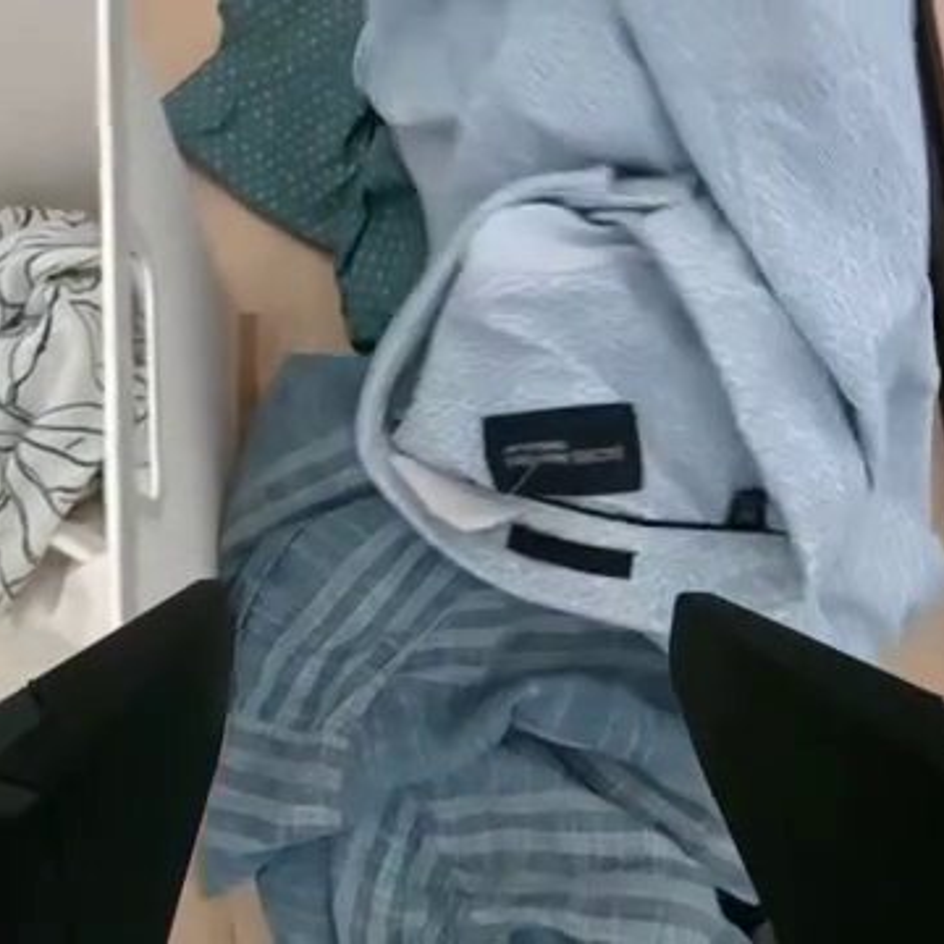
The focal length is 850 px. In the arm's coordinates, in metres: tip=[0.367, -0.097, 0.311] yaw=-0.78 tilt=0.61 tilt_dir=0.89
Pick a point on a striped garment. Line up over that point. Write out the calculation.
Striped garment: pixel (428, 735)
Spot straight below the gripper: (443, 675)
Error right in the image ≈ -0.006 m
Error up in the image ≈ -0.025 m
Image right, in the arm's axes = (cos(yaw), sin(yaw)) = (cos(-0.78), sin(-0.78)) = (0.711, -0.703)
Image up, in the arm's axes = (-sin(yaw), cos(yaw)) = (0.703, 0.711)
Move = error right × image right + error up × image up = -0.006 × (0.711, -0.703) + (-0.025) × (0.703, 0.711) = (-0.022, -0.014) m
New position = tip + move = (0.367, -0.097) + (-0.022, -0.014) = (0.345, -0.111) m
Distance to move = √((-0.022)² + (-0.014)²) = 0.026 m
Lined up before the move (within 0.02 m)? 0.026 ≥ 0.02, so no
